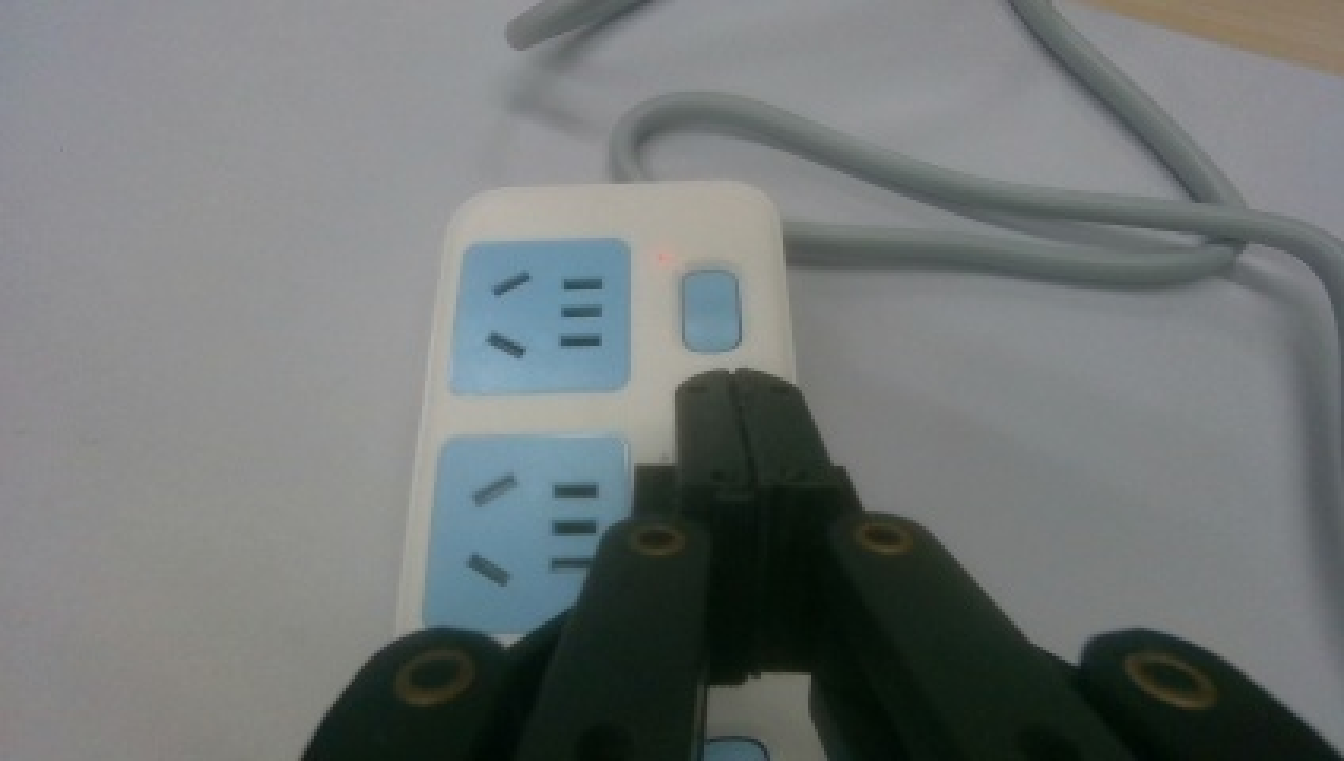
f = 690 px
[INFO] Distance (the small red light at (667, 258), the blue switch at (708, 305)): 14 millimetres
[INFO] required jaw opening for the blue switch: 11 millimetres
